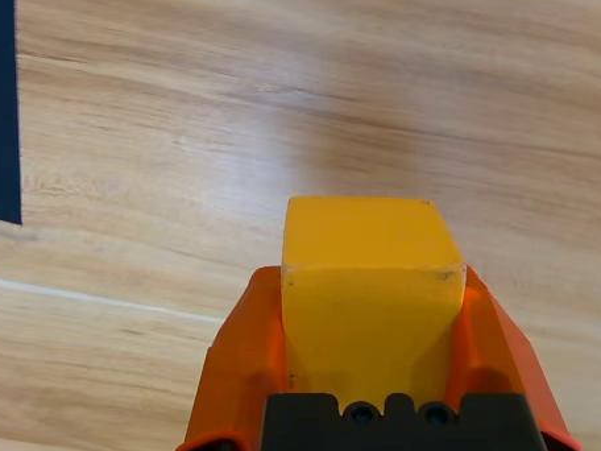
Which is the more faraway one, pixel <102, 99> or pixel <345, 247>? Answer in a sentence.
Given pixel <102, 99> and pixel <345, 247>, the farther one from the lens is pixel <102, 99>.

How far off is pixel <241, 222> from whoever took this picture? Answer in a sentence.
The distance between the lens and pixel <241, 222> is 21.2cm.

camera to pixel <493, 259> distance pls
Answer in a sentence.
In this image, the depth of pixel <493, 259> is roughly 21.0cm.

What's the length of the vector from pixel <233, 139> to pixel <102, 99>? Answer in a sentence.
Pixel <233, 139> and pixel <102, 99> sit about 5.0cm from each other.

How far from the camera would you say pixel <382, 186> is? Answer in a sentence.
From the lens, pixel <382, 186> is about 20.3cm away.

